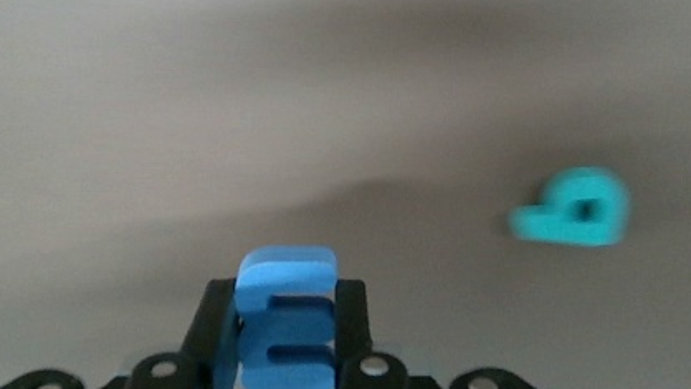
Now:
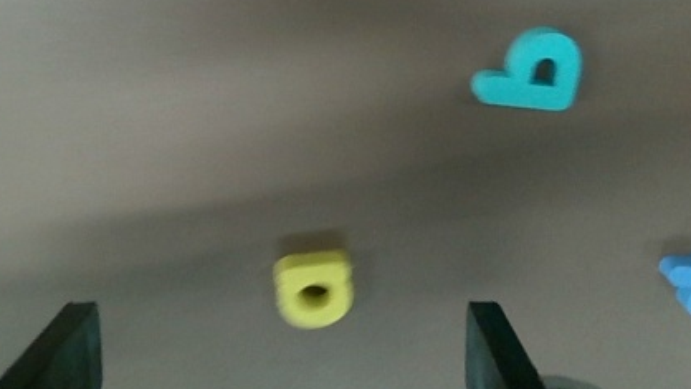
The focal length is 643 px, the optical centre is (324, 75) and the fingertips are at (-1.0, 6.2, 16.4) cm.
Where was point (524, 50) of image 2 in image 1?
[564, 188]
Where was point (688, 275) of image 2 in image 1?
out of view
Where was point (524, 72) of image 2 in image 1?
[564, 209]
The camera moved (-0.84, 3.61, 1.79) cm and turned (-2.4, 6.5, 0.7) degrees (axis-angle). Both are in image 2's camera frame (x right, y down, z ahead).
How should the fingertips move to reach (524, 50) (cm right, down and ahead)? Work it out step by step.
In image 1: (564, 188)
Lens distortion: small
Without the rotation = (564, 188) rotated by (2.4, -6.5, -0.7) degrees = (484, 155)
Shift in y = 155 − 50 = 105 px
Pixels from centre = 155 − 75 = 80 px
Depth = (focal length × move down − pixels from centre × move ahead) ÷ shift = (643 × 3.61 − 80 × 1.79) ÷ 105 = (2321.23 − 143.2) ÷ 105 = 2178.03 ÷ 105 = 20.7 cm
Right of the camera = (x − centre x) × depth ÷ focal length = (524 − 324) × 20.7 ÷ 643 = 6.4 cm
Down from the camera = (y − centre y) × depth ÷ focal length = (50 − 75) × 20.7 ÷ 643 = -0.8 cm
Offset = (right, down, depth) − fingertips = (6.4, -0.8, 20.7) − (-1.0, 6.2, 16.4) = (7.4, -7.0, 4.3) cm
Between the fingers? no
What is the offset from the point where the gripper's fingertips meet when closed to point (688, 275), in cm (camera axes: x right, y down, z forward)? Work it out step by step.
In image 1: out of view, so can't triangulate
Depth ≈ 23.1 cm
Right of the camera ≈ 13.2 cm
Down from the camera ≈ 7.3 cm
Offset = (right, down, depth) − fingertips = (13.2, 7.3, 23.1) − (-1.0, 6.2, 16.4) = (14.2, 1.1, 6.7) cm
Between the fingers? no
